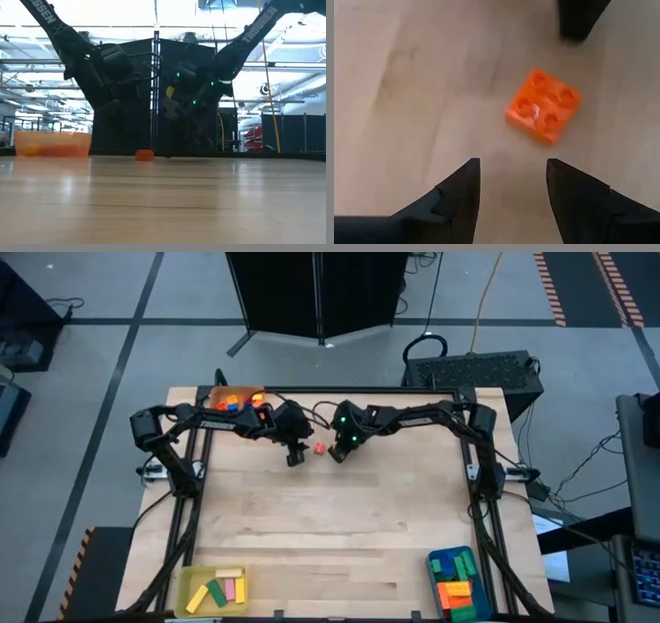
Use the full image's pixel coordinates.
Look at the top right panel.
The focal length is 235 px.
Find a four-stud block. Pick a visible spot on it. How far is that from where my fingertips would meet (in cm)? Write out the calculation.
Where the fingertips would meet: at (512, 173), depth ≈ 11.0 cm
Four-stud block: at (543, 106), depth ≈ 13.2 cm
Ahead = object depth - fingertip depth = 13.2 - 11.0 = 2.2 cm
Right of the fingertips ≈ 1.9 cm
Down from the fingertips ≈ -3.4 cm
Straight-line distance = √(ahead² + right² + down²) = √(2.2² + 1.9² + (-3.4)²) = 4.5 cm
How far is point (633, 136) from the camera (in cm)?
13.9
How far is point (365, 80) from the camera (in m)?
0.155
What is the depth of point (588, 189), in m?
0.073
